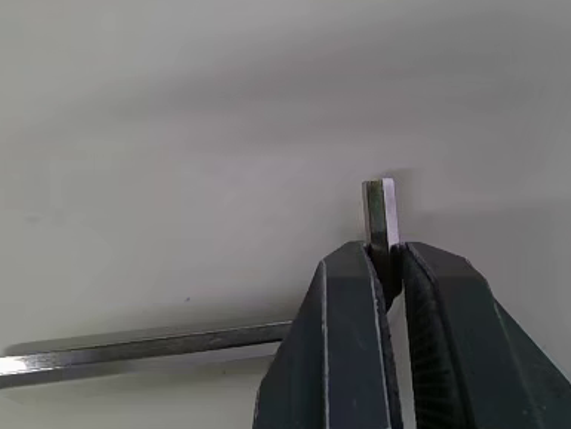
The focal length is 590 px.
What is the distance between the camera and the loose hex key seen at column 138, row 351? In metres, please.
0.106 m.
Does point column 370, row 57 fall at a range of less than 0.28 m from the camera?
Yes.
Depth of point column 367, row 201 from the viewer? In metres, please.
0.109 m.
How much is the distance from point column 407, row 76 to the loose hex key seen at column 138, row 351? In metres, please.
0.071 m.
